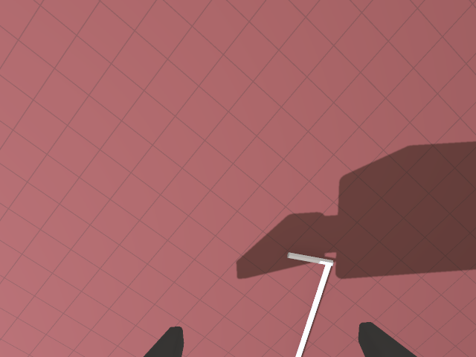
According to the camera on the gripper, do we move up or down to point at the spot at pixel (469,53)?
up

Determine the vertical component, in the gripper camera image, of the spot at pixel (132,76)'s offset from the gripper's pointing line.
up by 110 mm

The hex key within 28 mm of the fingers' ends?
no

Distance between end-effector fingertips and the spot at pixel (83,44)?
about 150 mm

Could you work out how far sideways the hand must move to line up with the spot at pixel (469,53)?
right by 92 mm

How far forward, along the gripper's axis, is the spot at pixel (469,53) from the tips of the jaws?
about 38 mm

